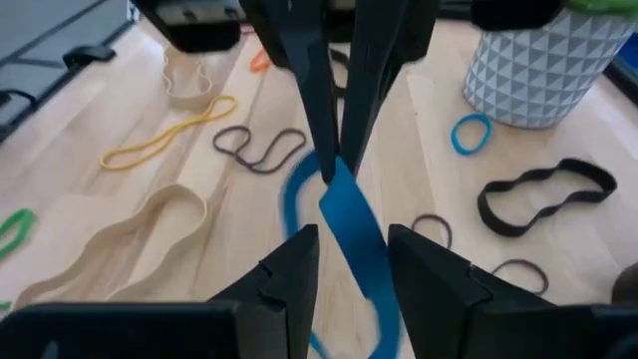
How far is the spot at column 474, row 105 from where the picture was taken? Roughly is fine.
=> Depth: 39 centimetres.
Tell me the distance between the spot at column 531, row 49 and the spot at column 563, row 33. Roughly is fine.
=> Roughly 3 centimetres in a straight line.
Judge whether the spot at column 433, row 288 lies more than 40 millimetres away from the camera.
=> yes
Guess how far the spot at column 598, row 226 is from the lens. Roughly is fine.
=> 28 centimetres.
